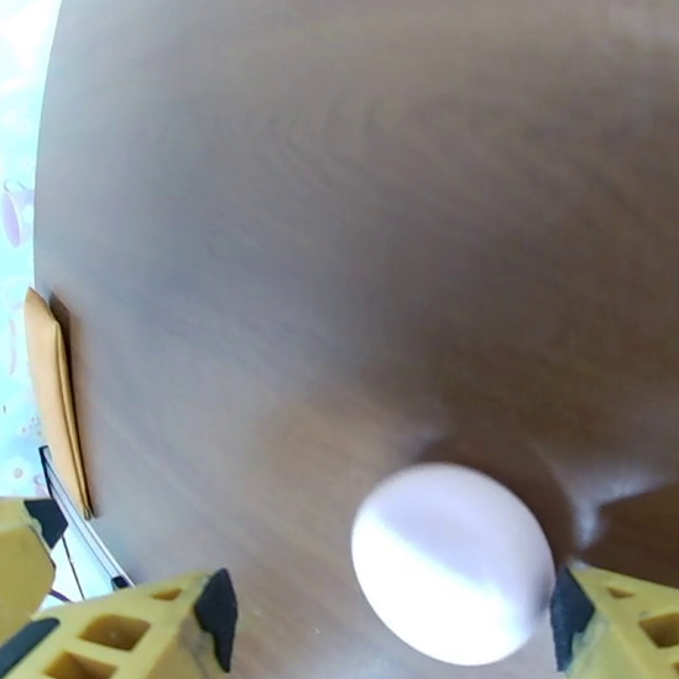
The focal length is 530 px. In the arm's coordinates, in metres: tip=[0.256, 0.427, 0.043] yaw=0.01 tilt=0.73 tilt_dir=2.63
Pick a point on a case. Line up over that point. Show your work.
Case: pixel (452, 563)
Spot straight below the gripper: (443, 576)
Offset right in the image: about 0.001 m
Offset up in the image: about 0.004 m
Image right, in the arm's axes = (cos(yaw), sin(yaw)) = (cos(0.01), sin(0.01)) = (1.000, 0.010)
Image up, in the arm's axes = (-sin(yaw), cos(yaw)) = (-0.010, 1.000)
Move = offset right * image right + offset up * image up = 0.001 * (1.000, 0.010) + 0.004 * (-0.010, 1.000) = (0.001, 0.004) m
Goal = tip + move = (0.256, 0.427) + (0.001, 0.004) = (0.257, 0.431) m
Distance to move = sqrt(0.001^2 + 0.004^2) = 0.004 m
Lined up before moving (within 0.02 m)? 0.004 < 0.02, so yes
